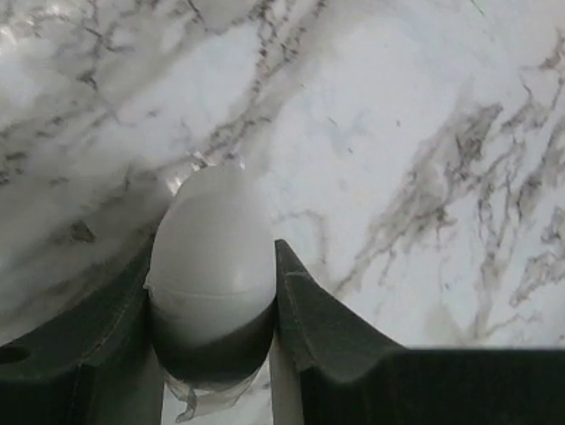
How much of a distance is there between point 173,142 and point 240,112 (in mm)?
26

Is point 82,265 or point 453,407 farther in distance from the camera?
point 82,265

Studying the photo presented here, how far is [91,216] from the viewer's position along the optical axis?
152 millimetres

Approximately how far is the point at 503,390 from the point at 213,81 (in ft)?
0.496

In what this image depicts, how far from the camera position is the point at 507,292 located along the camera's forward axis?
0.949 ft

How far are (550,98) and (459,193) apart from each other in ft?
0.297

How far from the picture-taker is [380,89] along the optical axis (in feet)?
0.718

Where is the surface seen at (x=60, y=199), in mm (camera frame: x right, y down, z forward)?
(-60, -4, 146)

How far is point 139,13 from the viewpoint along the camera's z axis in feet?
0.506

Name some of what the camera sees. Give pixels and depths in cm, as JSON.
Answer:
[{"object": "charging case", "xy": [213, 238], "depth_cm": 9.9}]

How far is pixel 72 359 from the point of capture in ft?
0.236

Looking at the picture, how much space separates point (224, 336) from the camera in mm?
96

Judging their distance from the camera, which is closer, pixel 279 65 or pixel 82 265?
pixel 82 265

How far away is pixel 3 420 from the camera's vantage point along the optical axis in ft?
0.151

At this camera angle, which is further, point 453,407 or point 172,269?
point 172,269

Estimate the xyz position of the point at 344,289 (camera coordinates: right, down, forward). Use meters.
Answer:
(0.023, 0.029, 0.217)

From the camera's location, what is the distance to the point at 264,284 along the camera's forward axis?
0.100 meters

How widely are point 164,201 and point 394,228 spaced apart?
4.12 inches
